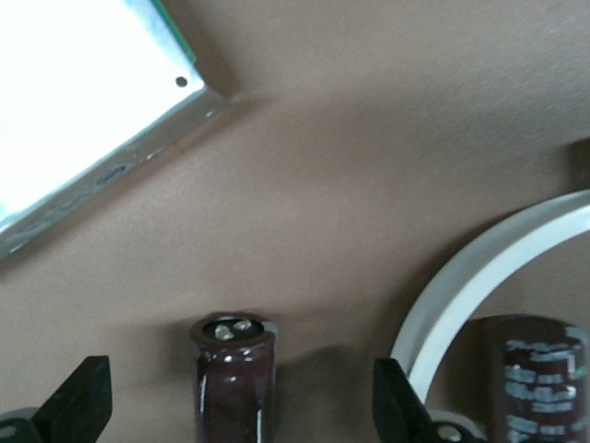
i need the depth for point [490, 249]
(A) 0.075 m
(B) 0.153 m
(B)
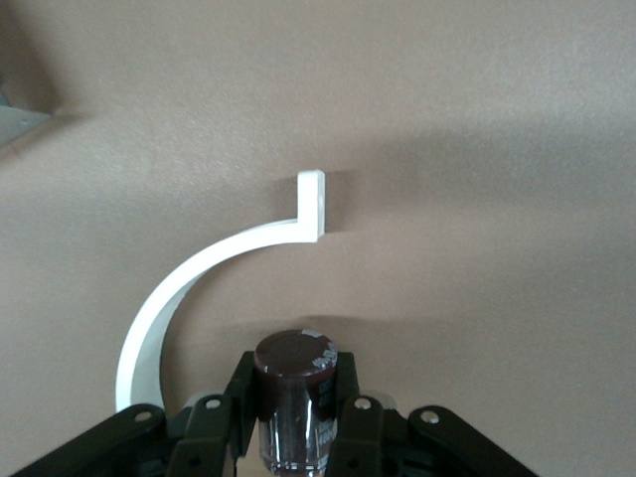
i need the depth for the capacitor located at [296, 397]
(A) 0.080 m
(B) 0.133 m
(B)
